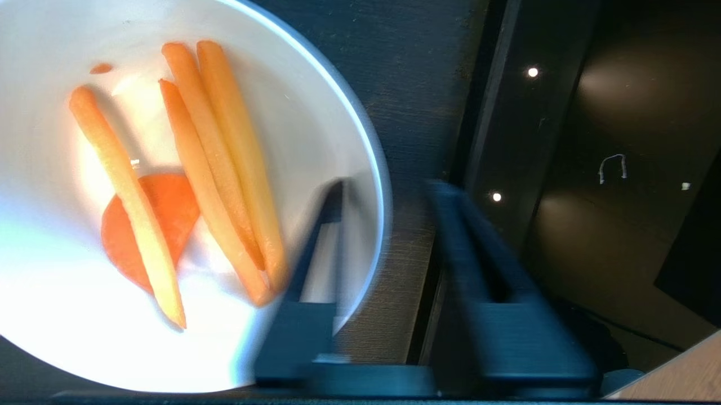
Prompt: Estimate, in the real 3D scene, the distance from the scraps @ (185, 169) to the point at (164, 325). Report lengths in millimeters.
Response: 57 mm

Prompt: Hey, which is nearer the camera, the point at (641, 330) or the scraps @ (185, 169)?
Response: The scraps @ (185, 169)

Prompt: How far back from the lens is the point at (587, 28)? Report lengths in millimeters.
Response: 139 mm

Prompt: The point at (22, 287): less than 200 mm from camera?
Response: Yep

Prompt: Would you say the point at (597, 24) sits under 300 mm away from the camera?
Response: Yep

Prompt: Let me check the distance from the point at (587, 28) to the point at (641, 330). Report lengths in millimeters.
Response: 158 mm

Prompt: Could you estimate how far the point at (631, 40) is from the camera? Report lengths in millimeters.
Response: 142 mm

